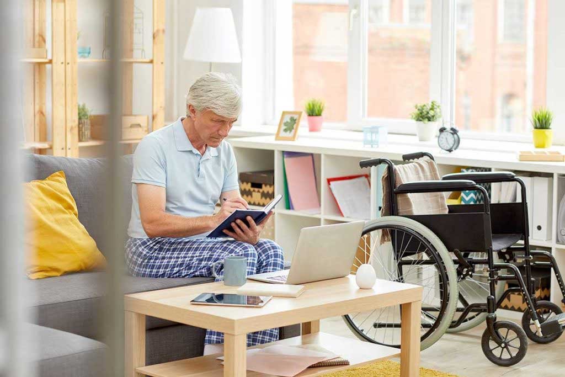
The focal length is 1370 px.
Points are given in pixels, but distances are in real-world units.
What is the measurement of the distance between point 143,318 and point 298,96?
4.82 meters

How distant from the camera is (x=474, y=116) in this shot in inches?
283

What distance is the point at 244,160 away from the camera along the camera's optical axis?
7.36 metres

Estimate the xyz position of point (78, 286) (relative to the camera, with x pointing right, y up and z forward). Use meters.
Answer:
(-0.64, -0.31, 4.28)

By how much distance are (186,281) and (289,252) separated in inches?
105

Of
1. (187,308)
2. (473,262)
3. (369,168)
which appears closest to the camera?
(187,308)

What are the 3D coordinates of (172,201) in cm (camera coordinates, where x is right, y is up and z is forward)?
(-37, -4, 457)

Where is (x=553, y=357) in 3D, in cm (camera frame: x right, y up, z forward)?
(100, -62, 501)

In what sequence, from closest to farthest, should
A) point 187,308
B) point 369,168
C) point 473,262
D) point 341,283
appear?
point 187,308
point 341,283
point 473,262
point 369,168

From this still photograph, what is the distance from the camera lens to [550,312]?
5301 millimetres

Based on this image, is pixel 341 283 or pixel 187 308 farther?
pixel 341 283

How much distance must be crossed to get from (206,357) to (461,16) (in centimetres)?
375

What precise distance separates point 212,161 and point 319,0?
350cm

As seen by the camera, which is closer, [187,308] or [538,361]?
[187,308]

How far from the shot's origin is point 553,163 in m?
5.42

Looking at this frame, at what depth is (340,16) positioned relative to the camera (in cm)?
792

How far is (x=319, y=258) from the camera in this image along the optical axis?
395cm

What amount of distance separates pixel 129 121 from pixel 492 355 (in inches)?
167

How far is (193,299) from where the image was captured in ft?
11.5

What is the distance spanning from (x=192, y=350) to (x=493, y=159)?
184 centimetres

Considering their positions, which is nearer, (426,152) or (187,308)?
(187,308)

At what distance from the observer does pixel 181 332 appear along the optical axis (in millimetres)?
4316

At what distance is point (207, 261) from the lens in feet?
14.6
